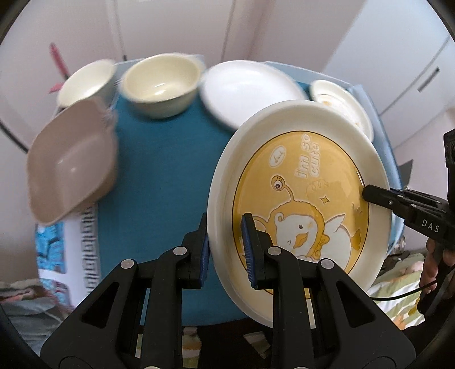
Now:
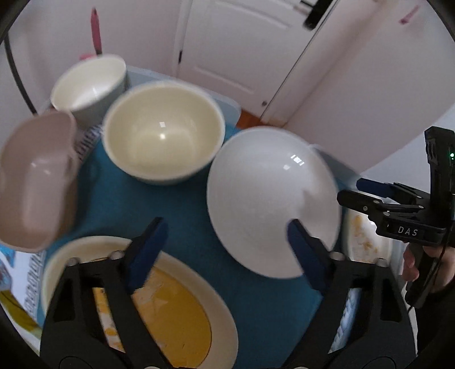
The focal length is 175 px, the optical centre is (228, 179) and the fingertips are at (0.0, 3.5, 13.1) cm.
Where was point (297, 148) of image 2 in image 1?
[254, 67]
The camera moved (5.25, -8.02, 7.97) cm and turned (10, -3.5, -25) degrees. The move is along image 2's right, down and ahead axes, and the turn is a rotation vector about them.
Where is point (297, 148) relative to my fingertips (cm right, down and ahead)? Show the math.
Same point in image 1: (254, 67)
Lens distortion: too large to triangulate
Estimated depth: about 24.7 cm
Right of the camera: about 10.4 cm
Down from the camera: about -4.8 cm
From the fingertips = (right, down, depth) - fingertips = (10.4, -4.8, 24.7) - (0.0, 3.5, 13.1) = (10.4, -8.3, 11.6) cm
Between the fingers? no
